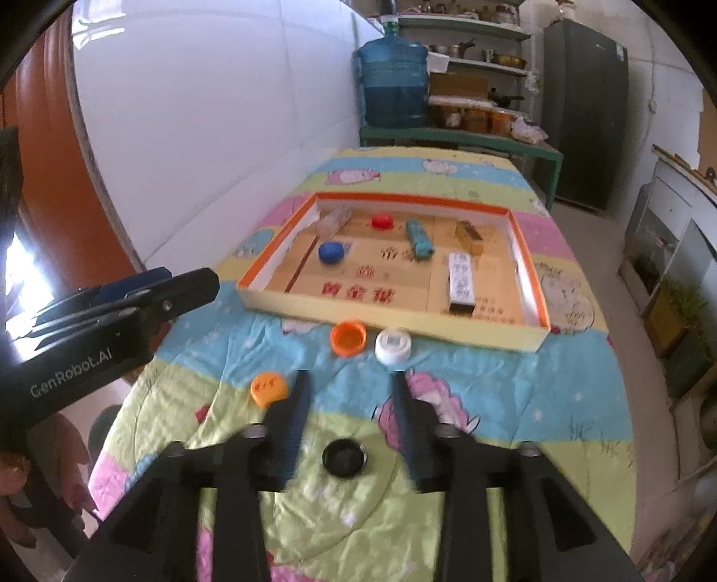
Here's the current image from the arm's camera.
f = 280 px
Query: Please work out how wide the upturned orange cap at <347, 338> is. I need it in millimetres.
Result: 32
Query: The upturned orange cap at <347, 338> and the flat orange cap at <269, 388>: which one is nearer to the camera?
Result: flat orange cap
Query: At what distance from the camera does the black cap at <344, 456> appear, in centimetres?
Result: 16.8
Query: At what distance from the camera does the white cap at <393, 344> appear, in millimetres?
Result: 225
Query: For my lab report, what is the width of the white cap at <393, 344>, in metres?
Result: 0.030
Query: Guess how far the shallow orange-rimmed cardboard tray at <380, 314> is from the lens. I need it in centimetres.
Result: 23.4
